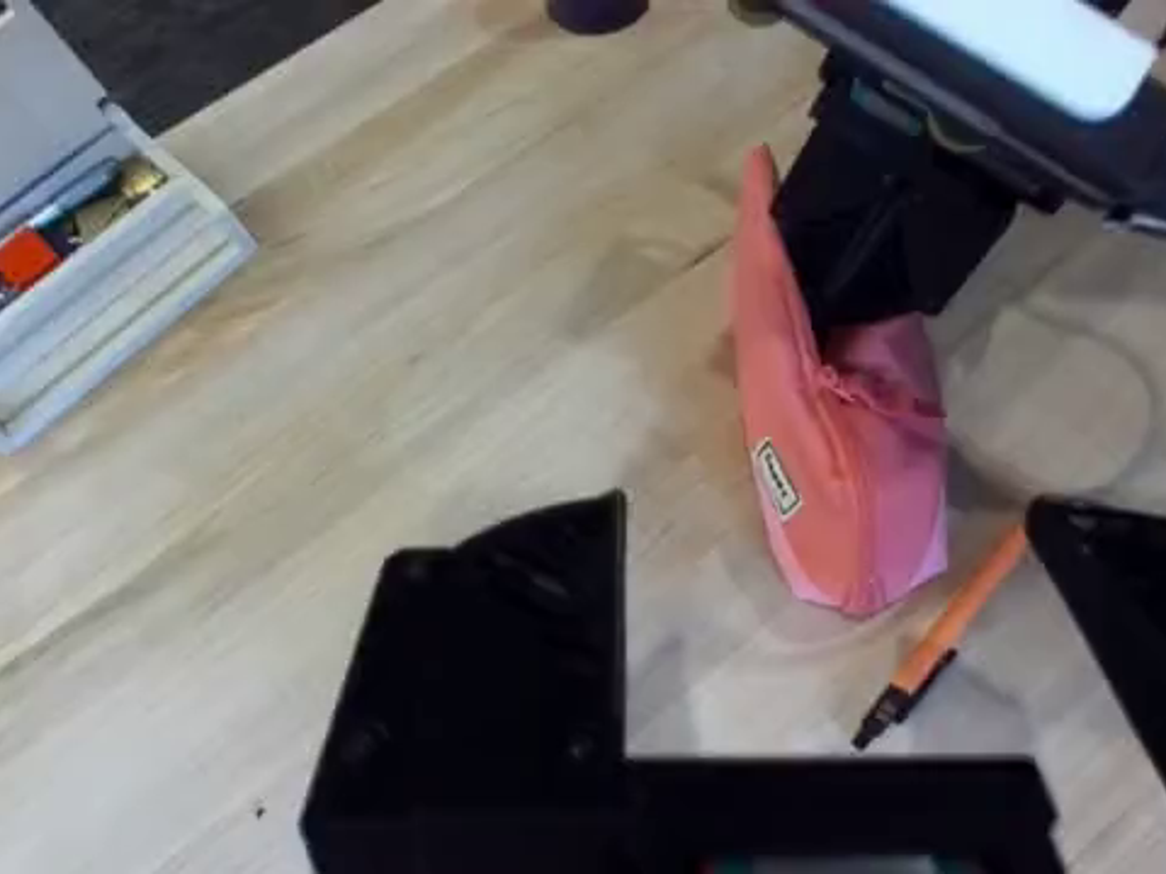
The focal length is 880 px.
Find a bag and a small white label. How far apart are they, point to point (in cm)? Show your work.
Bag: pixel (844, 413), depth ≈ 36.8 cm
Small white label: pixel (768, 462), depth ≈ 40.8 cm
Difference in the image plane ≈ 3.3 cm
Depth difference = 40.8 - 36.8 = 4.0 cm
Total distance = sqrt(difference in the image plane^2 + depth difference^2) = sqrt(3.3^2 + 4.0^2) = 5.2 cm
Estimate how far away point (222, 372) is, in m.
0.509
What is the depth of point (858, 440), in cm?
36.5
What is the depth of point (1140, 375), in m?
0.459
